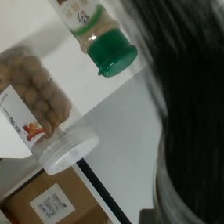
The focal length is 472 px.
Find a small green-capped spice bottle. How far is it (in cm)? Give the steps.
Pixel: (91, 23)
Edge pixels: (72, 33), (105, 8)
Span in pixels = sqrt((105 - 72)^2 + (33 - 8)^2) = 41 px
Actual span ≈ 3.3 cm
Distance = focal length * actual span / span in pixels = 472 * 3.3 / 41 = 38.0 cm
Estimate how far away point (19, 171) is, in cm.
126.0
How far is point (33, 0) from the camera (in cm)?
42.1
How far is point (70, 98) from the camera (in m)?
0.717
